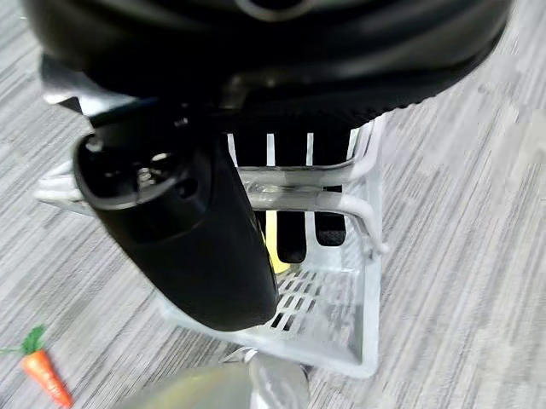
Find the distance between point [42, 339] and the camera. Answer in inches. -> 23.7 inches
Estimate, in the real 3D scene, the distance from point [432, 351] to point [38, 223]. Answer in inches. -> 41.7 inches
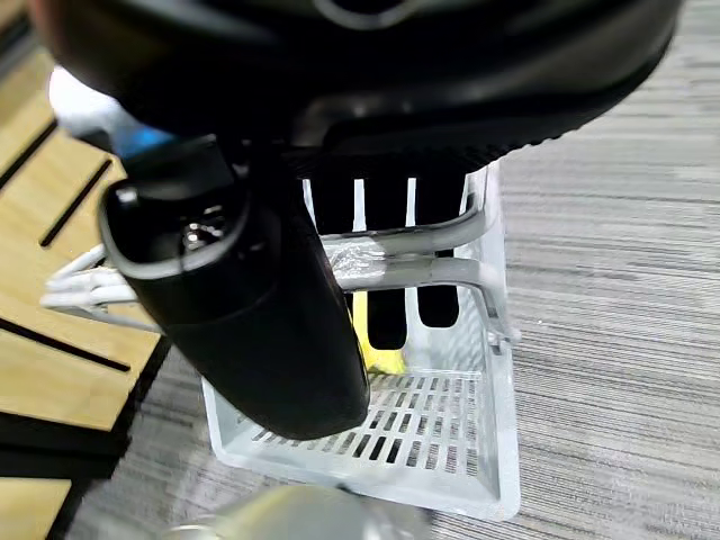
Find the distance between point [702, 313] and the camera. Answer in inches. -> 24.5 inches
Estimate, in the real 3D scene, the distance from point [138, 470] to point [702, 313]. Answer in inches. -> 45.4 inches
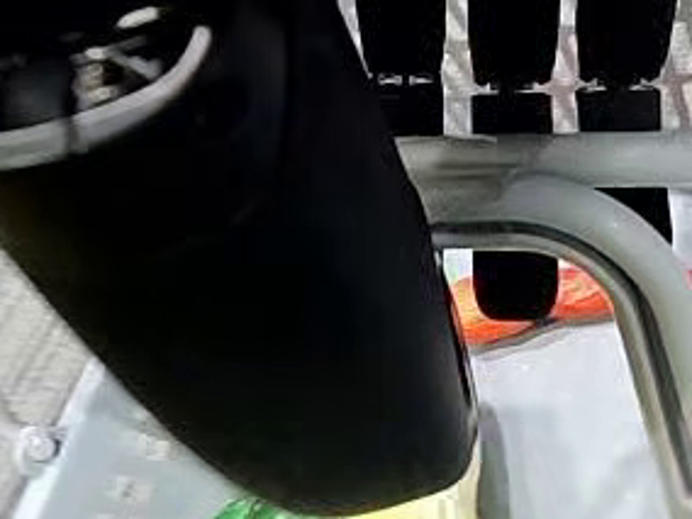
Find the distance between point [283, 488] and the camera. Answer in inches. -> 3.7 inches
Estimate, in the real 3D scene, the distance from point [642, 93] to point [79, 459]. Answer in inches. -> 10.8 inches
